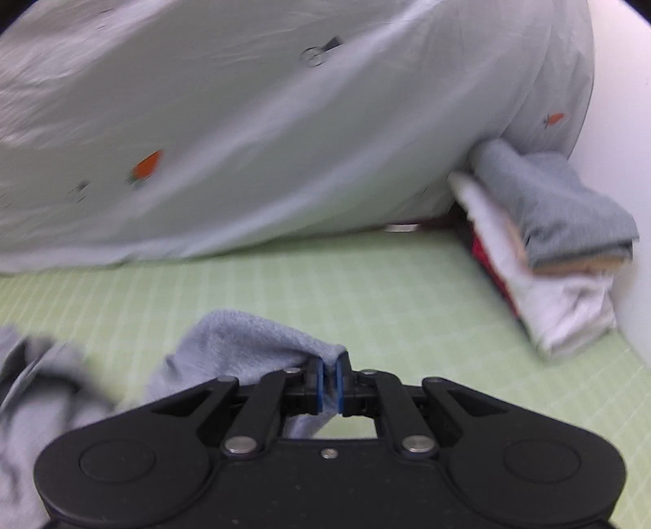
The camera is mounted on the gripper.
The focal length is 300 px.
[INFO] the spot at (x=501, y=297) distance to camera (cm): 42.7
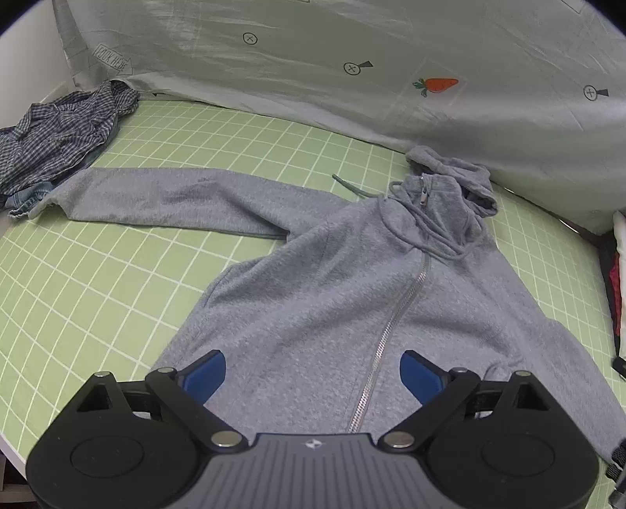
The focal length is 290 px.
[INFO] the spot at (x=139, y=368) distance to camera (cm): 23.1
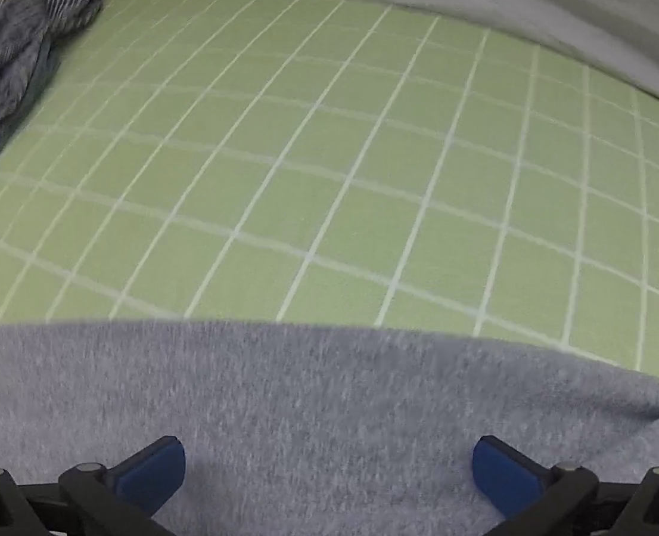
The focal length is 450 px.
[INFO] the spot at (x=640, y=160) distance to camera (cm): 21.1
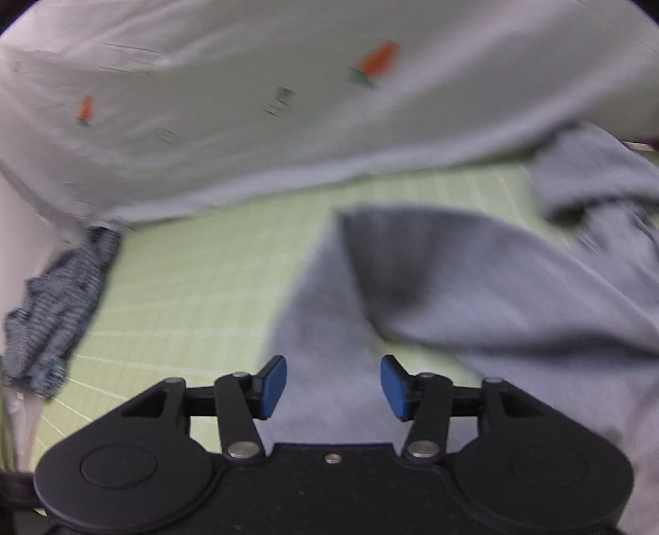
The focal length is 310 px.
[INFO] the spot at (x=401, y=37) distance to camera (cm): 24.2
